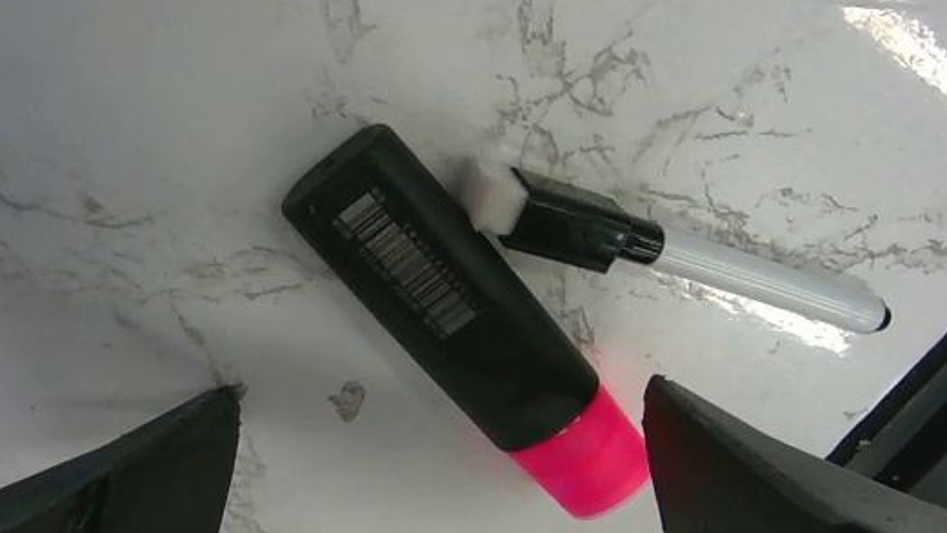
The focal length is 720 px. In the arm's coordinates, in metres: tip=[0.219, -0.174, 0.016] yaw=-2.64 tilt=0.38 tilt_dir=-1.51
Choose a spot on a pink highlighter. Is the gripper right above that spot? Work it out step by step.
Pink highlighter: at (462, 317)
Where the gripper would land: (436, 397)
Gap right in the image ≈ 0.004 m
Gap up in the image ≈ 0.022 m
Image right, in the arm's axes = (cos(yaw), sin(yaw)) = (cos(-2.64), sin(-2.64)) = (-0.877, -0.481)
Image up, in the arm's axes = (-sin(yaw), cos(yaw)) = (0.481, -0.877)
Move = gap right × image right + gap up × image up = 0.004 × (-0.877, -0.481) + 0.022 × (0.481, -0.877) = (0.007, -0.021) m
New position = tip + move = (0.219, -0.174) + (0.007, -0.021) = (0.226, -0.195) m
Length of the move = √(0.007² + (-0.021)²) = 0.022 m
Lined up (within 0.02 m)? 0.022 ≥ 0.02, so no
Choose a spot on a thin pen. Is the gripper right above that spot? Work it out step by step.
Thin pen: at (707, 262)
Where the gripper would land: (436, 397)
Gap right in the image ≈ 0.059 m
Gap up in the image ≈ 0.024 m
Image right, in the arm's axes = (cos(yaw), sin(yaw)) = (cos(-2.64), sin(-2.64)) = (-0.877, -0.481)
Image up, in the arm's axes = (-sin(yaw), cos(yaw)) = (0.481, -0.877)
Move = gap right × image right + gap up × image up = 0.059 × (-0.877, -0.481) + 0.024 × (0.481, -0.877) = (-0.040, -0.049) m
New position = tip + move = (0.219, -0.174) + (-0.040, -0.049) = (0.179, -0.223) m
Length of the move = √((-0.040)² + (-0.049)²) = 0.063 m
Lined up (within 0.02 m)? 0.063 ≥ 0.02, so no
